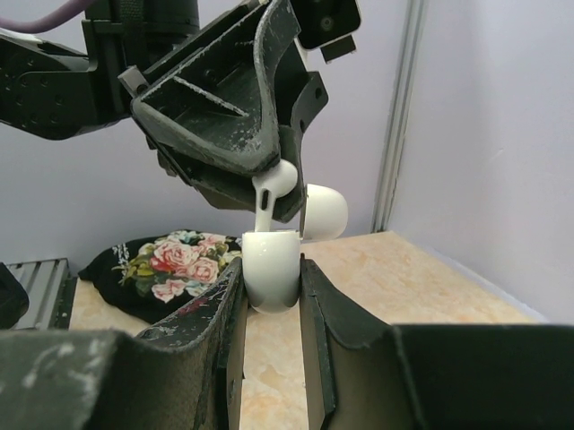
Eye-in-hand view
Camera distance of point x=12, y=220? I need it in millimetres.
614 mm.

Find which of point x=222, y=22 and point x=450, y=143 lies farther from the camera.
Point x=450, y=143.

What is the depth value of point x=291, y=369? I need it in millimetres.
461 mm.

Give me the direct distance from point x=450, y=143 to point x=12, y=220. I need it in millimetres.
853 mm.

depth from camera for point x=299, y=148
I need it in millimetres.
166 mm.

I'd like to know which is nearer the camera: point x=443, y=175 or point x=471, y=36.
Point x=471, y=36.

